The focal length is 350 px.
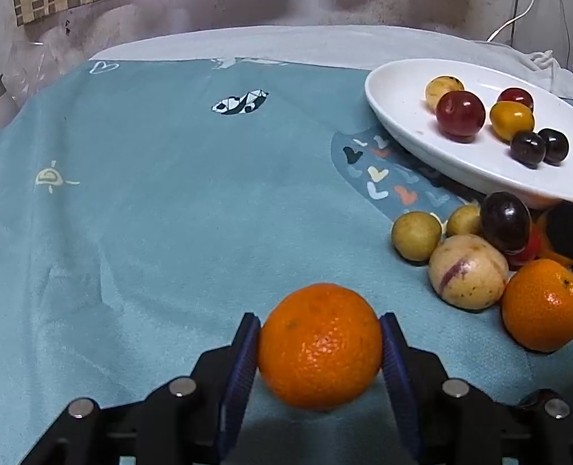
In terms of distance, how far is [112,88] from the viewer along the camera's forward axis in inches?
14.77

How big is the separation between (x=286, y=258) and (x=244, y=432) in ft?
0.301

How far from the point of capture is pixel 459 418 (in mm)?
63

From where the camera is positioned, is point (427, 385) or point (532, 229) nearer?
point (427, 385)

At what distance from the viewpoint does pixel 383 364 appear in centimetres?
10.5

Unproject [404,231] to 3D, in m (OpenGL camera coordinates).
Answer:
(0.060, 0.001, -0.172)

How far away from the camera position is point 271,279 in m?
0.175

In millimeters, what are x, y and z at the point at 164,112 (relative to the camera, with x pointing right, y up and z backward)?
(-120, 116, -312)

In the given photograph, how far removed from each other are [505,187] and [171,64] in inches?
17.01

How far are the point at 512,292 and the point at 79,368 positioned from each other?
0.201 meters

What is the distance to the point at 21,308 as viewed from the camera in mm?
154

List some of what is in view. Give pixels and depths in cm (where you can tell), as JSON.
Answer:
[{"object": "pale striped fruit", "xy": [468, 271], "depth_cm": 14.4}, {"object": "white plate", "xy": [392, 109]}, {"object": "teal tablecloth", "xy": [145, 222], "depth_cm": 20.6}, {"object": "dark plum", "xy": [507, 220], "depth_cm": 14.4}]

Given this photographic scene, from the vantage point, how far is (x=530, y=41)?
0.865 meters

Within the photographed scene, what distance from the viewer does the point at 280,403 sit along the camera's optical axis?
0.131m

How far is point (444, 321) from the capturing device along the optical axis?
0.152 m

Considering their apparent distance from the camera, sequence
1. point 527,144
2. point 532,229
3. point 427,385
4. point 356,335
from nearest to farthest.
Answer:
point 427,385, point 356,335, point 532,229, point 527,144

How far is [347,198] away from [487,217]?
0.283 feet

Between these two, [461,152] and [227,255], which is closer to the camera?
[227,255]
